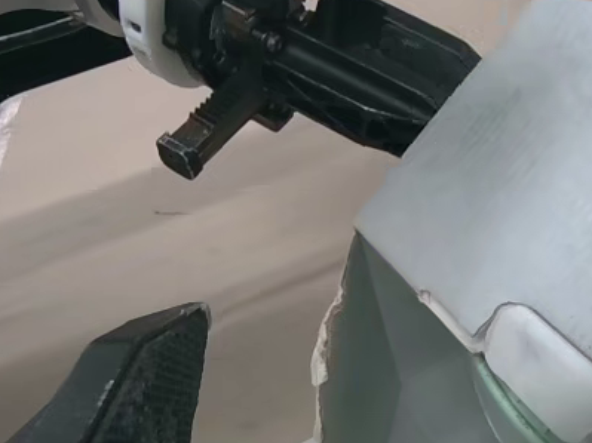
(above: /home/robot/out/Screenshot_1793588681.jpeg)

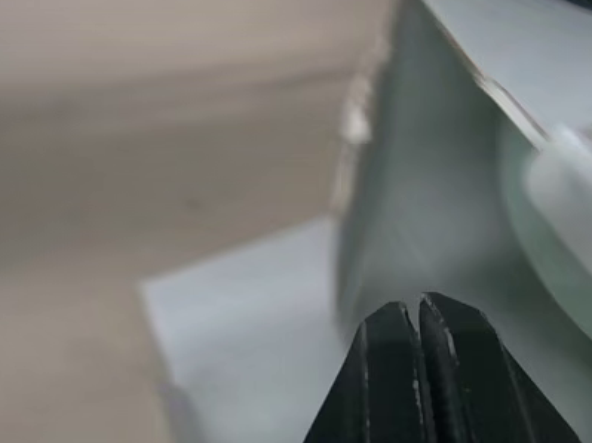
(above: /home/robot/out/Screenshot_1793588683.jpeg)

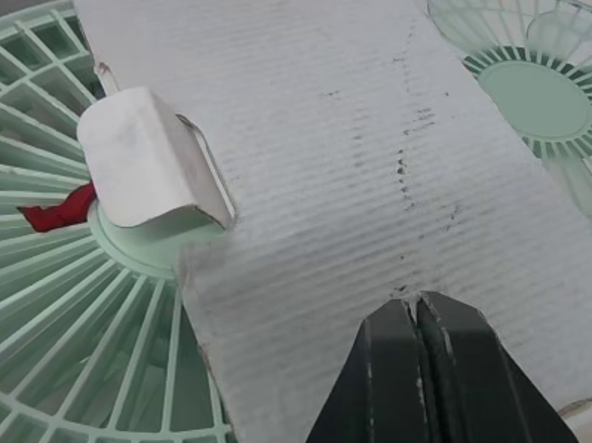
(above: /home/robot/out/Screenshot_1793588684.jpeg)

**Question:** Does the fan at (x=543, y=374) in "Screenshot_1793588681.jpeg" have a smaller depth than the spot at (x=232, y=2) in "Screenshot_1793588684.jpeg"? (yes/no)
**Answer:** yes

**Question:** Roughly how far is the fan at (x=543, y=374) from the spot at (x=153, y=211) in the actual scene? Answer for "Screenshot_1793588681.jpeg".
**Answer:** about 0.295 m

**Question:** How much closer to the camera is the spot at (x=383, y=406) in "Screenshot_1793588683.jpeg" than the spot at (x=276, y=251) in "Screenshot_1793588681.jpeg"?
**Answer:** 0.234 m

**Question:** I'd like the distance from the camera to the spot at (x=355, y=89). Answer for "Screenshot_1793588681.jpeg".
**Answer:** about 0.160 m

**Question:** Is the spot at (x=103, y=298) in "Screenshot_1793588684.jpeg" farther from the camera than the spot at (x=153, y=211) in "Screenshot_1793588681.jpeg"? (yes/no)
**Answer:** no

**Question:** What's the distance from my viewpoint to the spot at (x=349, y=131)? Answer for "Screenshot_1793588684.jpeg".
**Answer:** about 0.130 m

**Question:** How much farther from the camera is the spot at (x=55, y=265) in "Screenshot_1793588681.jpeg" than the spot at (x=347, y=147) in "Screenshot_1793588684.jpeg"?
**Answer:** 0.216 m

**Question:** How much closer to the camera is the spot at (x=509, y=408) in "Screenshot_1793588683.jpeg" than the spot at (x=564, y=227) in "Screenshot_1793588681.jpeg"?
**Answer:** 0.046 m

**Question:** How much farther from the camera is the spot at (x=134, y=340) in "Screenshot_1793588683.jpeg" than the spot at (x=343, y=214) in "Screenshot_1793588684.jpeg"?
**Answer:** 0.063 m

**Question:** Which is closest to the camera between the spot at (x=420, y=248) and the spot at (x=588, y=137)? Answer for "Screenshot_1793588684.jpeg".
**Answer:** the spot at (x=420, y=248)

